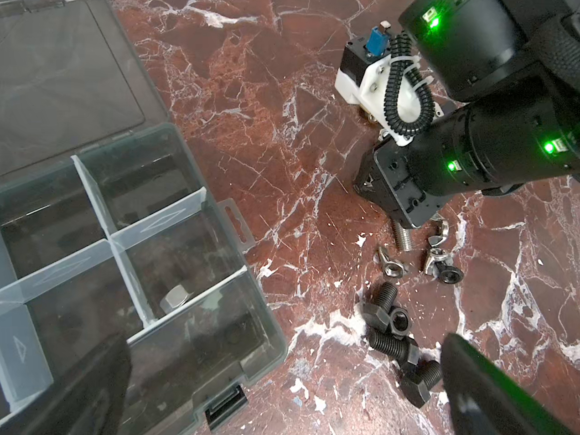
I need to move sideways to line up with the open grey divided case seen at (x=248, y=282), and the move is 1.1 in left.
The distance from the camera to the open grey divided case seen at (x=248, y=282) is 9.3 in.
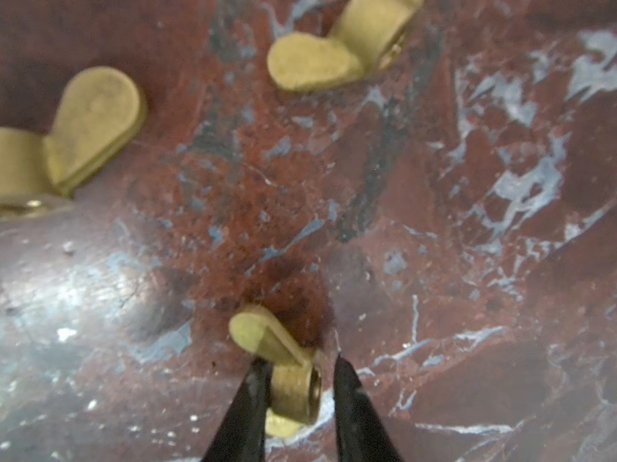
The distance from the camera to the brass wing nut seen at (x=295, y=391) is 3.2 in.
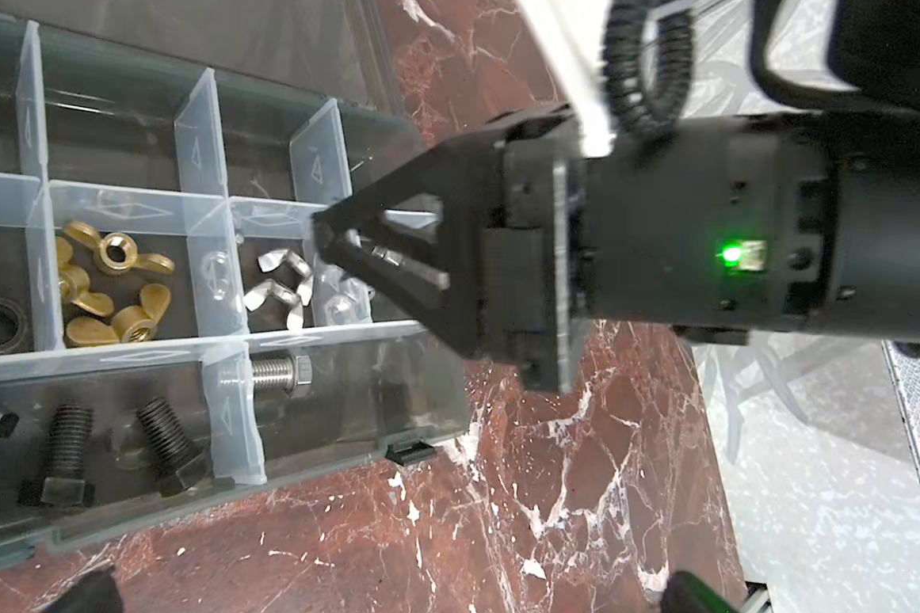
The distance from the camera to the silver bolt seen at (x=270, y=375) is 11.4 in.
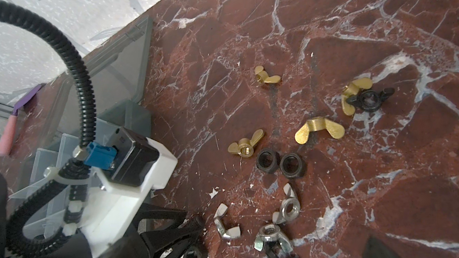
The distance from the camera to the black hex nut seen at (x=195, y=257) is 10.3 in.
